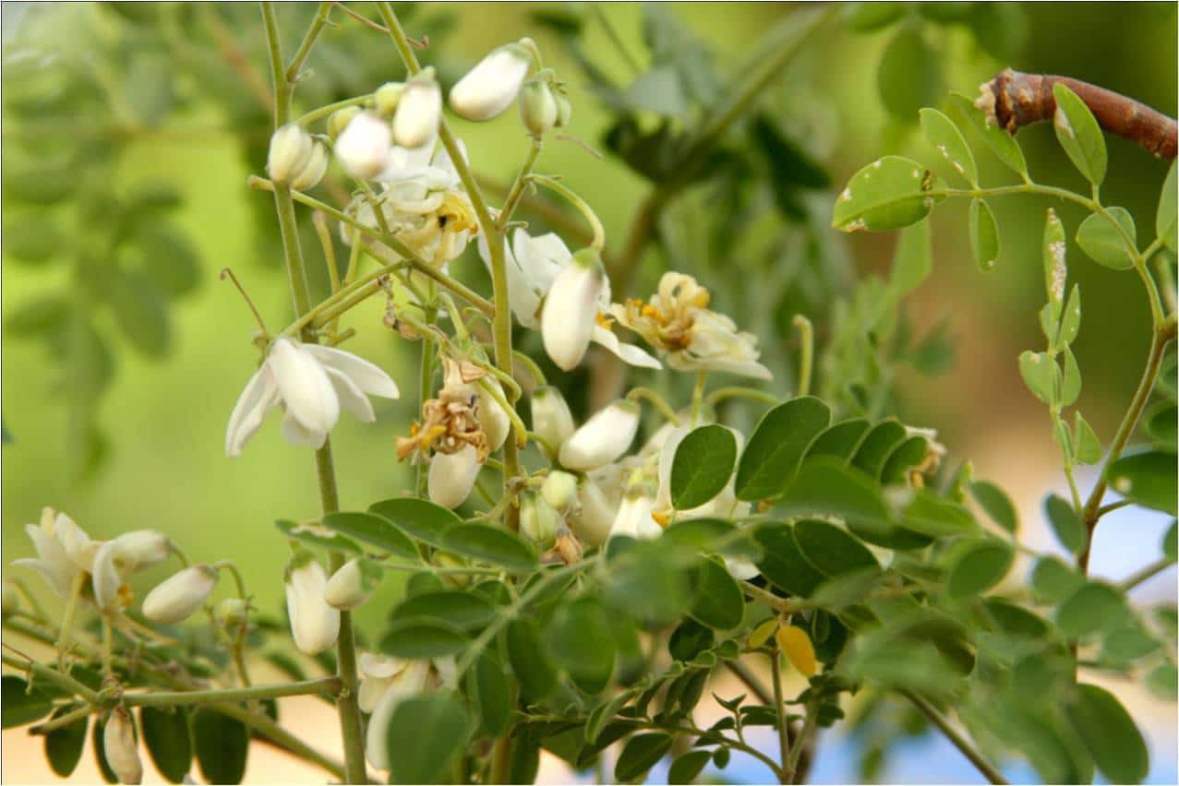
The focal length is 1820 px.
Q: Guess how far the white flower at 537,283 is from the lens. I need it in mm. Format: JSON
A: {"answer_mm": 242}
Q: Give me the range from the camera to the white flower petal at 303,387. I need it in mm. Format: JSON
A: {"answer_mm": 218}
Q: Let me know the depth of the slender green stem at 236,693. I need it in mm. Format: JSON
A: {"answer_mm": 227}
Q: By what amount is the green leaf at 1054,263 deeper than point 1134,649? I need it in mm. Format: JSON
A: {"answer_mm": 39}
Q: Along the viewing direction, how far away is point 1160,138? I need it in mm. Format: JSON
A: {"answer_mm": 236}
